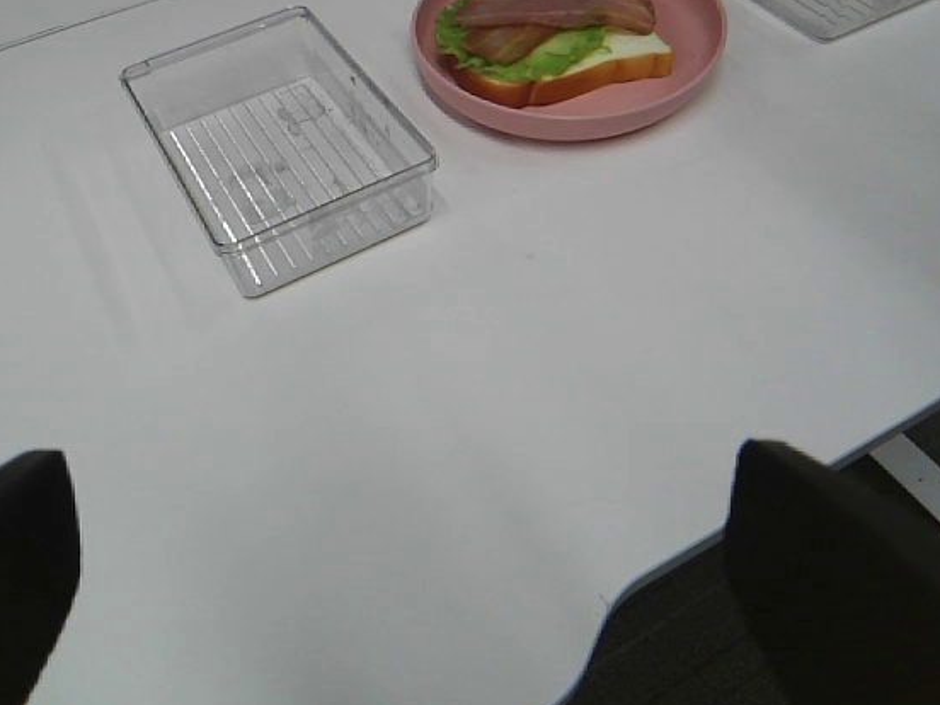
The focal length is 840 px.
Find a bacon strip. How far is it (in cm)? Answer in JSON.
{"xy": [617, 5], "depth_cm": 56.8}
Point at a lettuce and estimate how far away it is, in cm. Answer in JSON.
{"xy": [576, 43], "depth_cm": 55.4}
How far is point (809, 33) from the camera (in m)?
0.586
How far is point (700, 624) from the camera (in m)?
1.032
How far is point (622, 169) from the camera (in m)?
0.516
